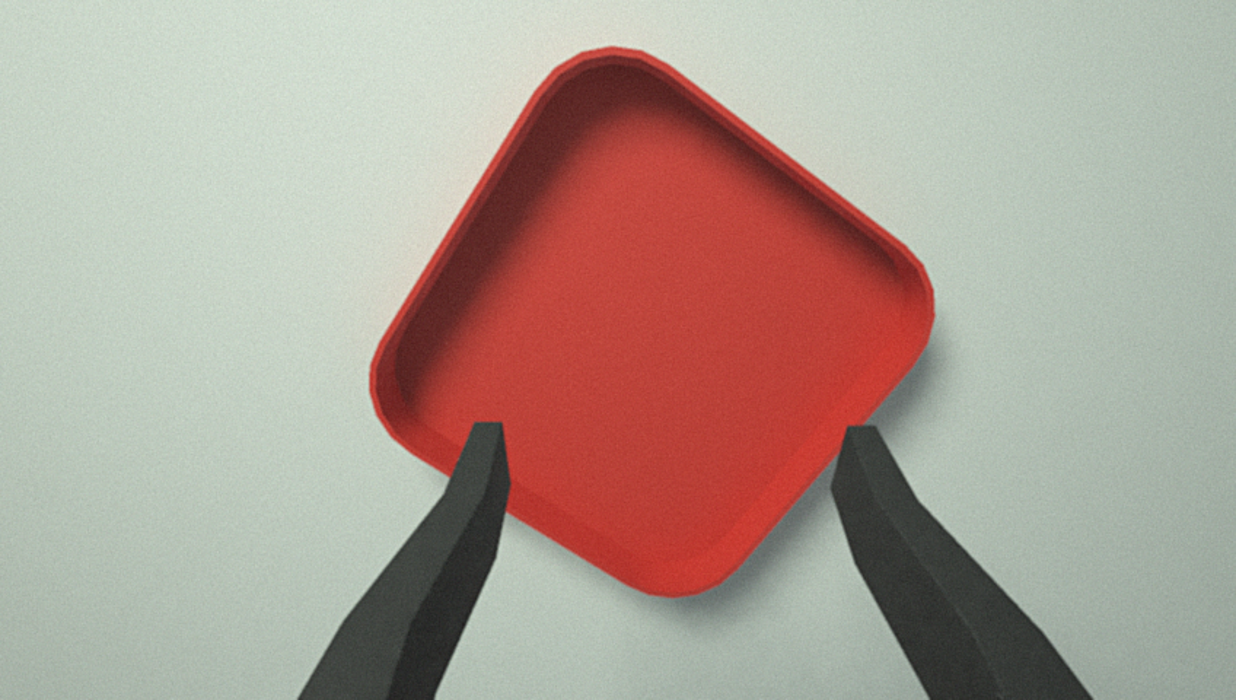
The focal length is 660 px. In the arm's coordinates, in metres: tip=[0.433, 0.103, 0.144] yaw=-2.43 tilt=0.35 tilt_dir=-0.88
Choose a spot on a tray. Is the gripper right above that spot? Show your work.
Tray: at (650, 324)
Going straight down, the gripper lands at: (653, 341)
Gap right in the picture ≈ -0.001 m
Gap up in the picture ≈ 0.006 m
Picture right, in the arm's axes = (cos(yaw), sin(yaw)) = (cos(-2.43), sin(-2.43)) = (-0.757, -0.653)
Picture up, in the arm's axes = (-sin(yaw), cos(yaw)) = (0.653, -0.757)
Move = gap right × picture right + gap up × picture up = -0.001 × (-0.757, -0.653) + 0.006 × (0.653, -0.757) = (0.005, -0.004) m
Target = tip + move = (0.433, 0.103) + (0.005, -0.004) = (0.438, 0.099) m
Distance to move = √(0.005² + (-0.004)²) = 0.006 m
Lined up (within 0.02 m)? 0.006 < 0.02, so yes
